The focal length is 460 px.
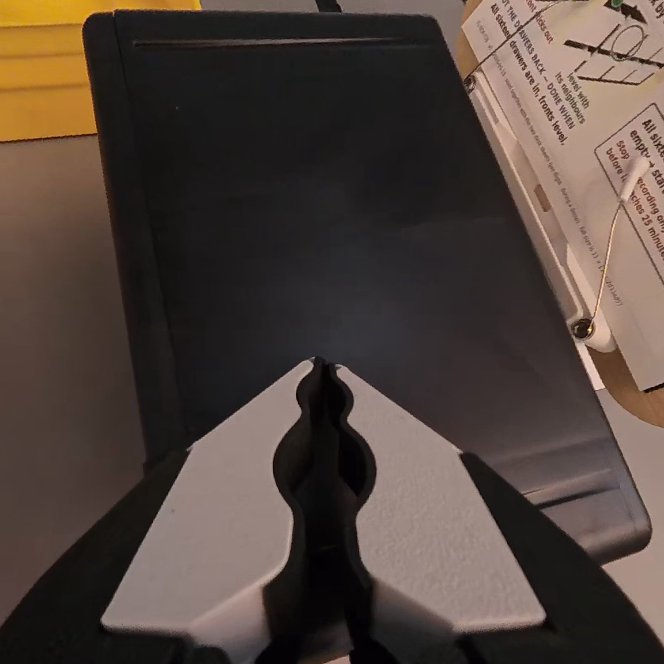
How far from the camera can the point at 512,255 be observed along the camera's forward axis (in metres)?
0.193

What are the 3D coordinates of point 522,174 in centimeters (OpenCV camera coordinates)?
(12.7, -9.9, 33.0)

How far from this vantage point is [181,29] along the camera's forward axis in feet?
0.717

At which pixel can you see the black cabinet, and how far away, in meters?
[348, 240], 0.184 meters

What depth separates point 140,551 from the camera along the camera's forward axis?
70mm

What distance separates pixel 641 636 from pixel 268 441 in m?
0.070

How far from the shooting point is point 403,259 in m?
0.184

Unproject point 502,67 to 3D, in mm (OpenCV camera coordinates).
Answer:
(113, -169, 341)

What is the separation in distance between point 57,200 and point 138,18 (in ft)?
0.857

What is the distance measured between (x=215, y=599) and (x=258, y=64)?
0.215m

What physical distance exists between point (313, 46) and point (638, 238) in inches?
7.77

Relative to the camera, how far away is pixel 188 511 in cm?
7.8

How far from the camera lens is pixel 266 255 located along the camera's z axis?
17.5 cm

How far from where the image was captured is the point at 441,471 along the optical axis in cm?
8.7

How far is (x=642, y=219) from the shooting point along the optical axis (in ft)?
0.880
